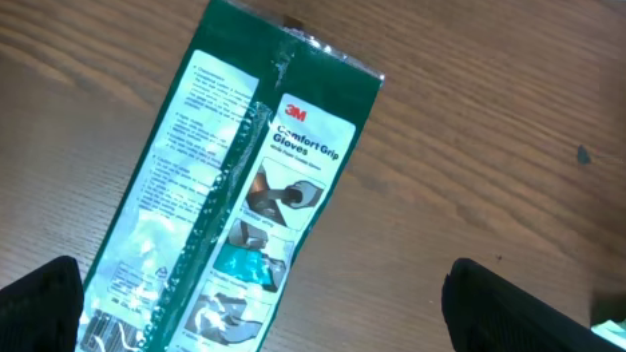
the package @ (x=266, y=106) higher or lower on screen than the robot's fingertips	higher
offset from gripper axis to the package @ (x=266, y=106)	0.5 cm to the right, 4.8 cm down
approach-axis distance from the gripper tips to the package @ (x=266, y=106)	21.2 cm
